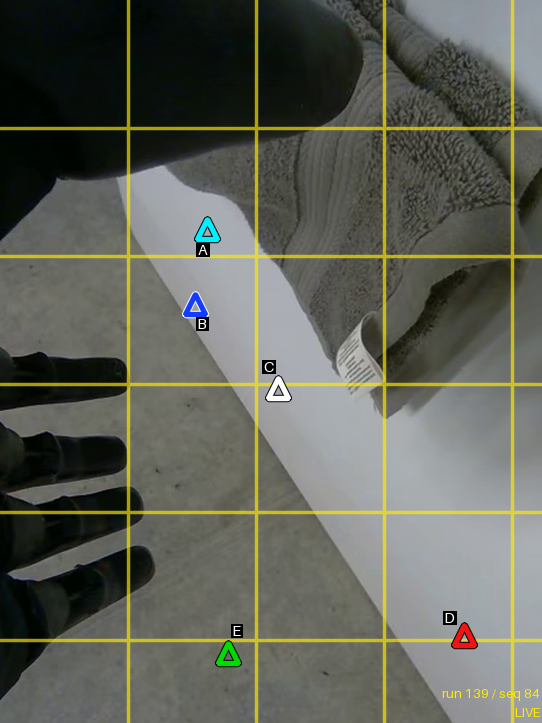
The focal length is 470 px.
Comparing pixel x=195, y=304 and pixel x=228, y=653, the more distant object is pixel x=195, y=304.
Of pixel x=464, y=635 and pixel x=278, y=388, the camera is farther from pixel x=278, y=388.
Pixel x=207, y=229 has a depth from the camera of 64 centimeters.
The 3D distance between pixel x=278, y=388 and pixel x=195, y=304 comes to 26 centimeters.
